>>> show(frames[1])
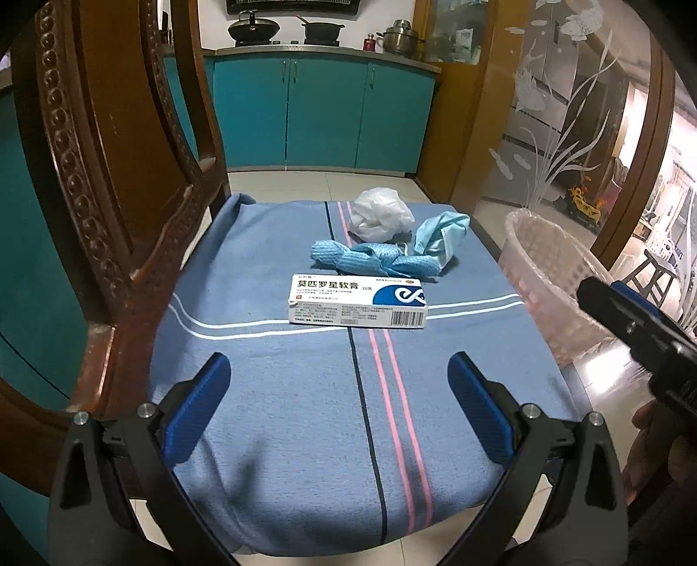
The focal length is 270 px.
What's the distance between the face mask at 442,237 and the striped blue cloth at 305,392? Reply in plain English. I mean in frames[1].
Roughly 22.0 centimeters in a straight line.
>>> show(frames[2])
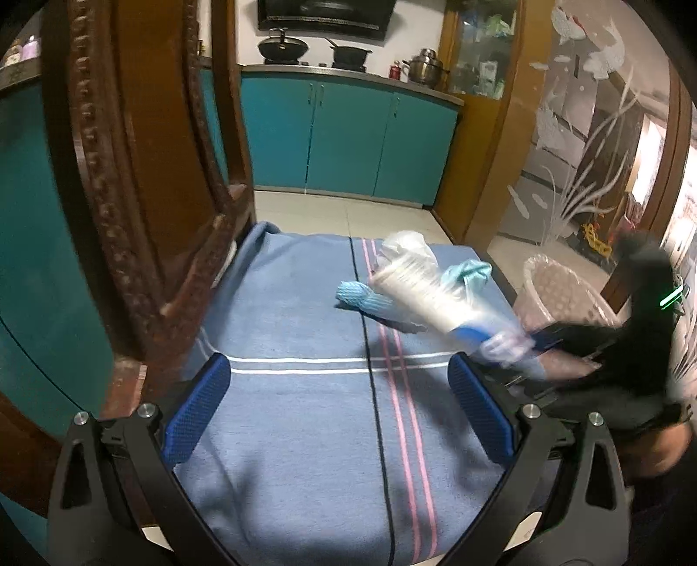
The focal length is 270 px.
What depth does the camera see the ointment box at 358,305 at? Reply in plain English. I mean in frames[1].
24.4 centimeters from the camera.
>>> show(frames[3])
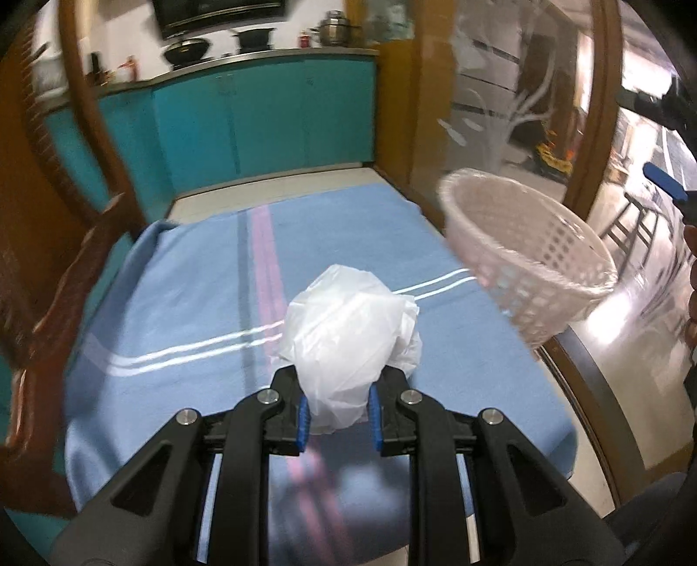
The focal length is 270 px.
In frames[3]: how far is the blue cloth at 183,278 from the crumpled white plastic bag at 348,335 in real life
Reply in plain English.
Approximately 26.3 centimeters.
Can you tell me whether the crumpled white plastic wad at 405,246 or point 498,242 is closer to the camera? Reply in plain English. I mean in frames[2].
Looks like the crumpled white plastic wad at 405,246.
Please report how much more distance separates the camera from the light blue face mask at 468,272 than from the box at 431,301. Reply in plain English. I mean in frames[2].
That's about 10.9 centimeters.
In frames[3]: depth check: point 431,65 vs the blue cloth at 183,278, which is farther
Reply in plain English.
Point 431,65 is farther.
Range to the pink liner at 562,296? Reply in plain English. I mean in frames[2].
The camera is 39.6 centimeters from the pink liner at 562,296.
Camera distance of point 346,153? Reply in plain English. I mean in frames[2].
The camera is 141.7 centimeters from point 346,153.
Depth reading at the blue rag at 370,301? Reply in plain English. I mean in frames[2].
Looks like 29.7 centimeters.
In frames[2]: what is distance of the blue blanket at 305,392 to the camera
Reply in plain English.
I'd say 22.3 centimeters.
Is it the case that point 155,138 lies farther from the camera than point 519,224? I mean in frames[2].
No.
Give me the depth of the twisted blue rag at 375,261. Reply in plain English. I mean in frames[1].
About 27.9 centimeters.
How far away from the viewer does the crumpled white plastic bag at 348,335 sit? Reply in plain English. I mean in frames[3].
I'd estimate 8.5 centimeters.
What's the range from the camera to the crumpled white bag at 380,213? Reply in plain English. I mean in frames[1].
I'd estimate 31.4 centimeters.
